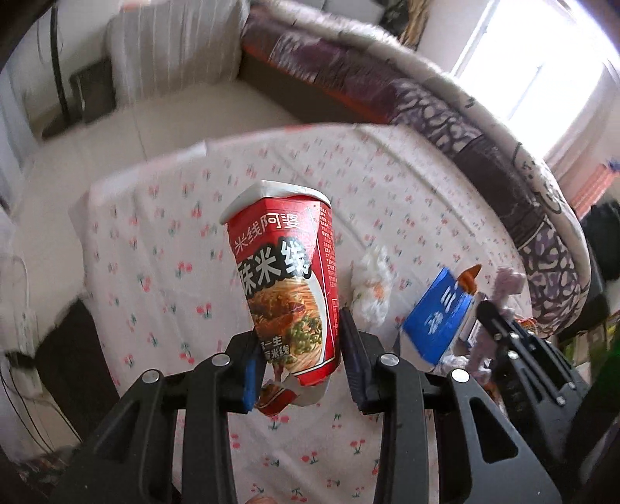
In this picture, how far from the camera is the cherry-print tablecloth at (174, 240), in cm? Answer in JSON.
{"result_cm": 21.2}
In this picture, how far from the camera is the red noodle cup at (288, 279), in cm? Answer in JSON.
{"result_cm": 8.9}
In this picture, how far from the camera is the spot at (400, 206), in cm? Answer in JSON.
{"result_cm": 31.5}
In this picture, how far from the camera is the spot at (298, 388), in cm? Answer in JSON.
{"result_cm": 7.9}
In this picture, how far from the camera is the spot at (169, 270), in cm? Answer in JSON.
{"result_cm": 19.8}
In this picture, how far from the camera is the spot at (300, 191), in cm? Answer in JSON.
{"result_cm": 10.5}
